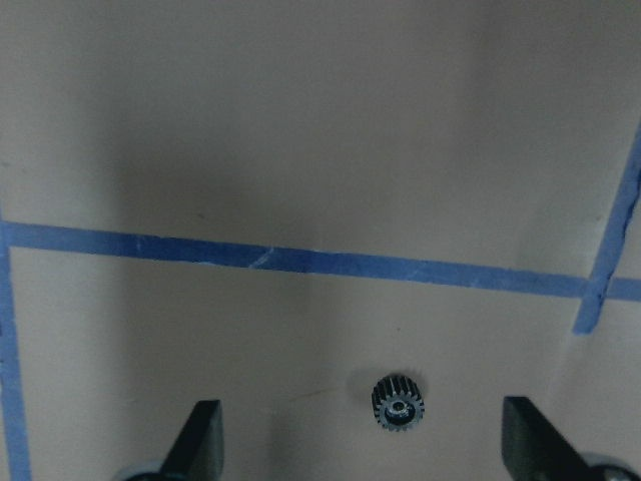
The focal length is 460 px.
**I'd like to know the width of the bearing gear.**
My estimate is 22 mm.

